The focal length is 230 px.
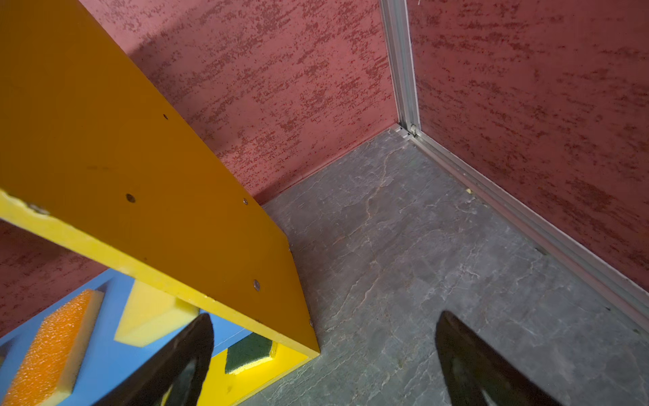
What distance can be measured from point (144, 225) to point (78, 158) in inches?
1.72

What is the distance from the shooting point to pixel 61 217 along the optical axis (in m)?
0.097

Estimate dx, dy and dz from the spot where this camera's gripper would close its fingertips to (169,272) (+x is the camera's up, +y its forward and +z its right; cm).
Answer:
(1.0, 4.1, -9.1)

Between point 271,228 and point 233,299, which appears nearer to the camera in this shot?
point 233,299

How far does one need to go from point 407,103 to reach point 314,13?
0.250 m

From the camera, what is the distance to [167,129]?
221mm

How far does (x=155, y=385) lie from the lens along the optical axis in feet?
0.214

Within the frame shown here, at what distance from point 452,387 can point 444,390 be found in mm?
202

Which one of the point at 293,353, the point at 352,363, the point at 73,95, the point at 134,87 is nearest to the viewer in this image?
the point at 73,95

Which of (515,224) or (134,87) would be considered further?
(515,224)

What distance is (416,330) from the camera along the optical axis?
0.885 ft

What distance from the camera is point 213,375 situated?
32.4 cm

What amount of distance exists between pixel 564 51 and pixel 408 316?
298mm

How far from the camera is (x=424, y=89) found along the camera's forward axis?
449mm

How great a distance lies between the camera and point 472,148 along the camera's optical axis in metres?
0.402

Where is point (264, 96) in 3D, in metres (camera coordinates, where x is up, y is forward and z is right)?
(0.177, 0.420, -0.102)

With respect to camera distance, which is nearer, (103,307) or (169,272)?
(169,272)

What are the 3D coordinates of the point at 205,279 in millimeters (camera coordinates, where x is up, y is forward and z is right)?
(-54, 163, -82)

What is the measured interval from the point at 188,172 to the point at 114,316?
20.8 centimetres

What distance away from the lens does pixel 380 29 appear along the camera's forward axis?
42.1 centimetres

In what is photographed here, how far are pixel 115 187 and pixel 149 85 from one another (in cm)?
15.8

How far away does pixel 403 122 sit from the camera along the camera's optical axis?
20.91 inches

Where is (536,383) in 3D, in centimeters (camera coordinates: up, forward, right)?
(-15.7, 20.8, 19.9)

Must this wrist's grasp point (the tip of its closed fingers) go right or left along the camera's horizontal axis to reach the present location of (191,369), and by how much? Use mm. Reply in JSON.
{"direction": "left", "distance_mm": 48}

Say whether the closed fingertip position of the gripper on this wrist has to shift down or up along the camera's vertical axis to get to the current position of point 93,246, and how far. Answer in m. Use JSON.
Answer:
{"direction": "up", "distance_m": 0.030}

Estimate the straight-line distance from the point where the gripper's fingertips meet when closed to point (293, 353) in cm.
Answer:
24.7

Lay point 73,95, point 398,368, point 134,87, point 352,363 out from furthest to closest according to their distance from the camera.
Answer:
point 352,363, point 398,368, point 134,87, point 73,95
